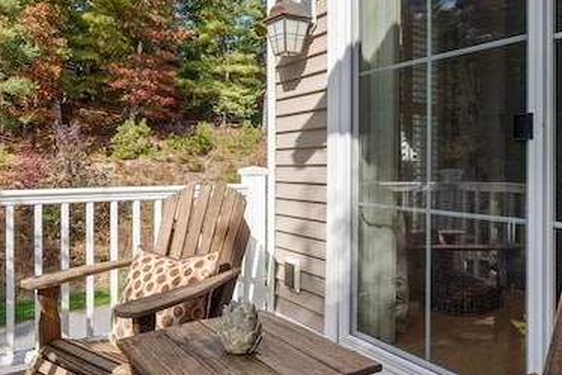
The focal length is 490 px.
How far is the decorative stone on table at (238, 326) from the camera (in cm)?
149.6
